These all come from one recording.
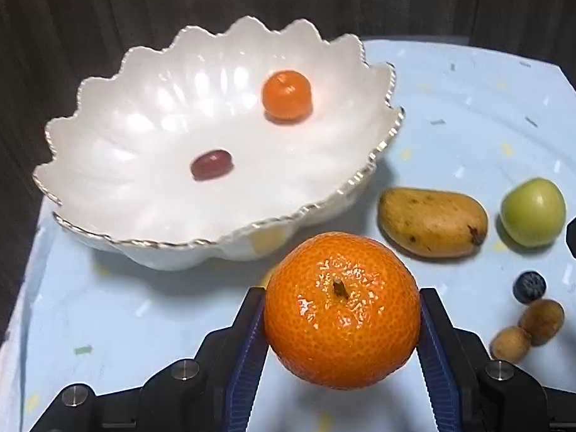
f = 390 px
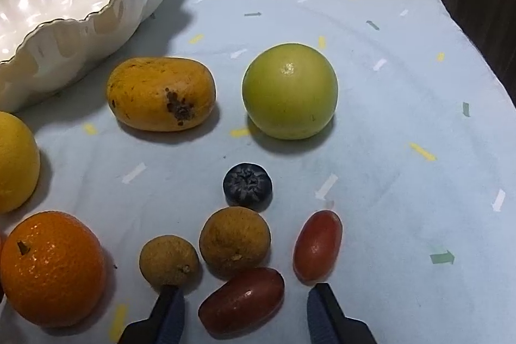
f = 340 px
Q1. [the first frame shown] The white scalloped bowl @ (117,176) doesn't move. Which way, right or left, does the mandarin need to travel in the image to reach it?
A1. Left.

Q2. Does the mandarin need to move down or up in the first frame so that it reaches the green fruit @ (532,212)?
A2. Up.

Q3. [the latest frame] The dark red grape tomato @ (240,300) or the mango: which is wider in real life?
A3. The mango.

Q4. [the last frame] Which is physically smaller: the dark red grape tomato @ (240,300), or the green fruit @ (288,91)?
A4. The dark red grape tomato.

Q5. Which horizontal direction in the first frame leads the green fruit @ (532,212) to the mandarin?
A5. Left.

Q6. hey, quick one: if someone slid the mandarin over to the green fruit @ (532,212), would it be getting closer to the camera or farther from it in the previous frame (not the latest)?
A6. Farther.

